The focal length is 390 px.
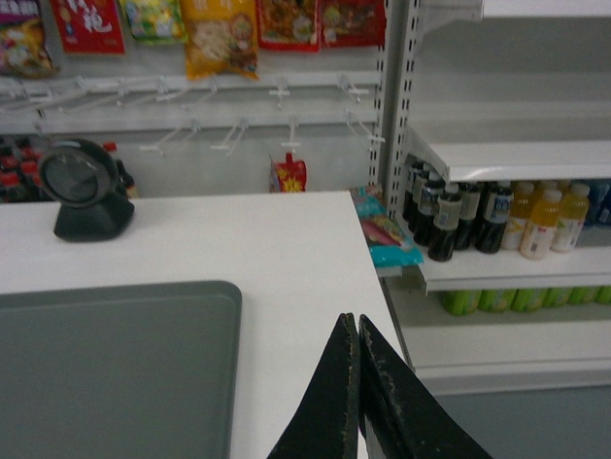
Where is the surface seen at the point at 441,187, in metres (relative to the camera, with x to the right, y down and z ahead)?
(0.336, -0.104, 0.957)

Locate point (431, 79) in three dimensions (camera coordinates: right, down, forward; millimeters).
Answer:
(331, -393, 1019)

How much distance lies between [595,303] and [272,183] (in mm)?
1068

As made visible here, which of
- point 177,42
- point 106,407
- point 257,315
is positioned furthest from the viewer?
point 177,42

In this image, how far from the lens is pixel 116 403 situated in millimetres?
328

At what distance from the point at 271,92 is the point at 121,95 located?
1.206 ft

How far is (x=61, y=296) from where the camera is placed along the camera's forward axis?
1.428 ft

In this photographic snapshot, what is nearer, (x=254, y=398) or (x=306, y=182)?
(x=254, y=398)

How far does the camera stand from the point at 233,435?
0.302 m

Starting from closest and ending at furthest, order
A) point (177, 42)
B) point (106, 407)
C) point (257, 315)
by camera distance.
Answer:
point (106, 407), point (257, 315), point (177, 42)

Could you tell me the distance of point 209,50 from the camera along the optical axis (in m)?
0.908

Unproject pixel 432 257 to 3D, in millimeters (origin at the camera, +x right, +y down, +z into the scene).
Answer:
(326, 71, 989)

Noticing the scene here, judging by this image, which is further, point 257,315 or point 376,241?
point 376,241

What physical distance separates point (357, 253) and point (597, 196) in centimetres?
93.7

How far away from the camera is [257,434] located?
11.91 inches

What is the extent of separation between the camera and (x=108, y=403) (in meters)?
0.329

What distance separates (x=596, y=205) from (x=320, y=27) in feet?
2.966

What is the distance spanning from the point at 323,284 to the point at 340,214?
174 mm

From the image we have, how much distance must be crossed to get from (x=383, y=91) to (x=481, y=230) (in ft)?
1.459

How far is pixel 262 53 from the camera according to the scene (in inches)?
37.50

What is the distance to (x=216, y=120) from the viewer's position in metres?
1.031

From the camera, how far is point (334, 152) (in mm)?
1107
